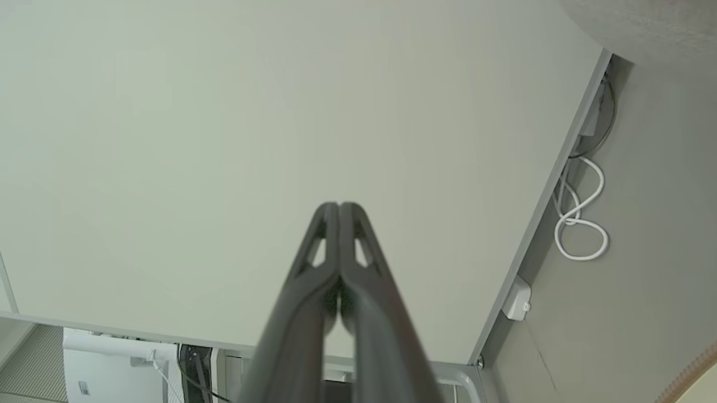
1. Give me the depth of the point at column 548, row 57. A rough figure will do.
In camera coordinates, the point at column 548, row 57 has a depth of 69 centimeters.
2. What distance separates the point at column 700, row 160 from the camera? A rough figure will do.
Looking through the camera, the point at column 700, row 160 is about 57 centimeters away.
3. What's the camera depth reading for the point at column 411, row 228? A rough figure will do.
The point at column 411, row 228 lies at roughly 86 centimeters from the camera.
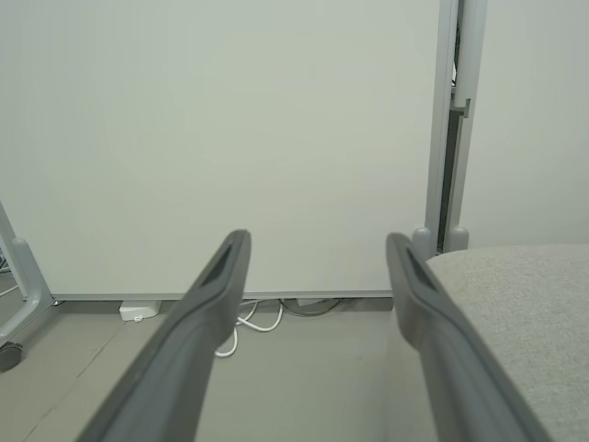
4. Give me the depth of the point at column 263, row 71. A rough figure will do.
In camera coordinates, the point at column 263, row 71 has a depth of 63 centimeters.
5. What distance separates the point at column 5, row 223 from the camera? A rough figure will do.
Looking through the camera, the point at column 5, row 223 is about 85 centimeters away.
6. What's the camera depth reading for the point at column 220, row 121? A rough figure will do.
The point at column 220, row 121 lies at roughly 68 centimeters from the camera.
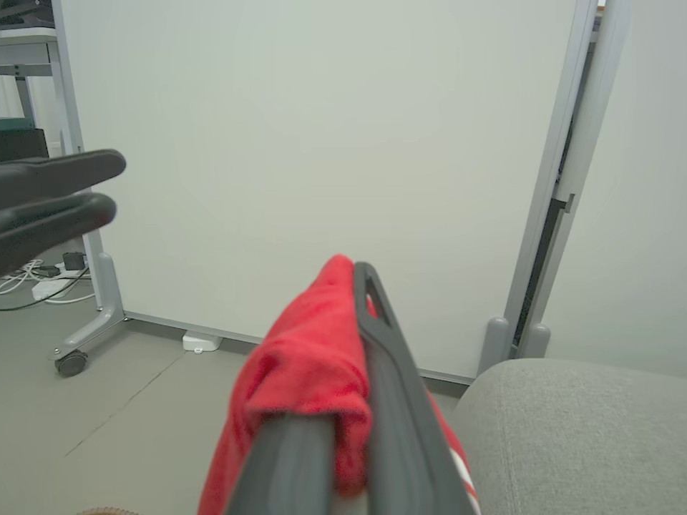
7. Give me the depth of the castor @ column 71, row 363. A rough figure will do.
In camera coordinates, the castor @ column 71, row 363 has a depth of 82 centimeters.
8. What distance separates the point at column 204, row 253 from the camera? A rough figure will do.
Looking through the camera, the point at column 204, row 253 is about 82 centimeters away.
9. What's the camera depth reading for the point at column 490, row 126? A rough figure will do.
The point at column 490, row 126 lies at roughly 58 centimeters from the camera.
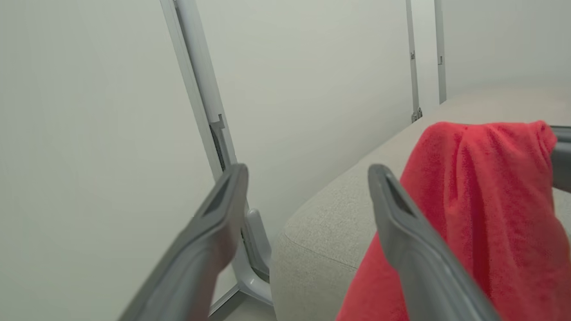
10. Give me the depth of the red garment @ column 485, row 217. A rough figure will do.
In camera coordinates, the red garment @ column 485, row 217 has a depth of 13 centimeters.
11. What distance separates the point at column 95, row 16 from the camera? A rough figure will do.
Looking through the camera, the point at column 95, row 16 is about 55 centimeters away.
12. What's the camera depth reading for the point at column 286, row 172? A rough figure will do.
The point at column 286, row 172 lies at roughly 92 centimeters from the camera.
